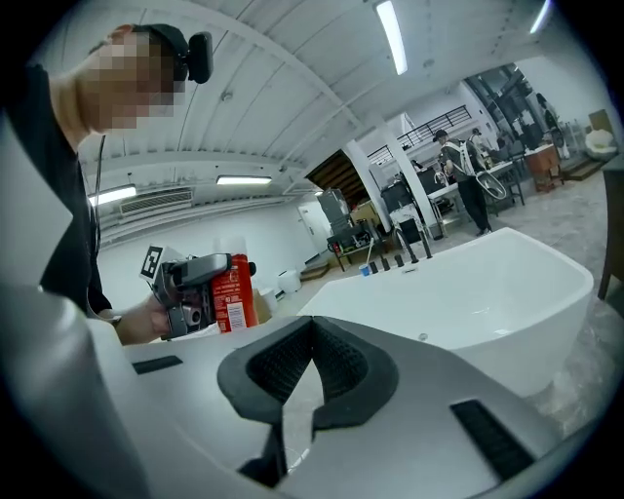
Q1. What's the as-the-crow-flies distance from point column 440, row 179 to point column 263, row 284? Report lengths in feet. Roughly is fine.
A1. 15

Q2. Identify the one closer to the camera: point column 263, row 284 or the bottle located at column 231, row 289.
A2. bottle located at column 231, row 289

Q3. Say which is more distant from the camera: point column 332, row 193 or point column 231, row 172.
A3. point column 332, row 193

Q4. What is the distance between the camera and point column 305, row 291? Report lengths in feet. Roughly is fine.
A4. 11

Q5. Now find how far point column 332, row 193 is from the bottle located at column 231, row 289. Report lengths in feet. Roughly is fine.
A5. 13

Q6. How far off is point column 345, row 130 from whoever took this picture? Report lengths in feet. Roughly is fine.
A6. 9

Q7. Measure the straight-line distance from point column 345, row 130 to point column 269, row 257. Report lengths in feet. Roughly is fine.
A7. 12

